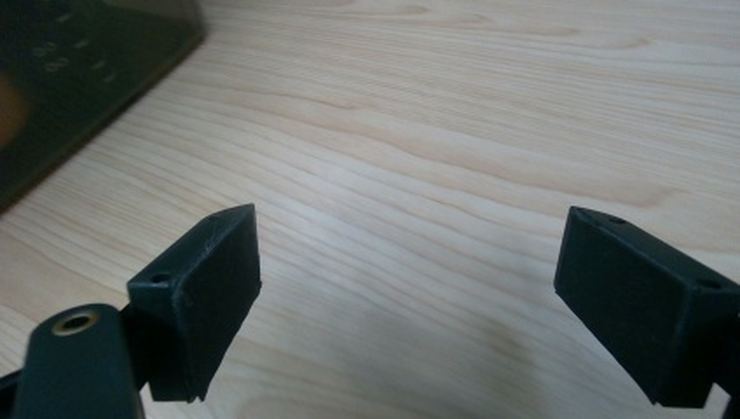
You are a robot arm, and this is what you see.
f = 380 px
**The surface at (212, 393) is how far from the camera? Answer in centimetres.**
Maybe 11.4 cm.

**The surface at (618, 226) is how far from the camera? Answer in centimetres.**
Maybe 8.2 cm.

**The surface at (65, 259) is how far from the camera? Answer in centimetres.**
Maybe 14.8 cm.

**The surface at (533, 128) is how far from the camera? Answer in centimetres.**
Maybe 16.3 cm.

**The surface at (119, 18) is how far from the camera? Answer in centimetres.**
Maybe 18.4 cm.

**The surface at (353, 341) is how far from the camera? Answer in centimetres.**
Maybe 11.9 cm.

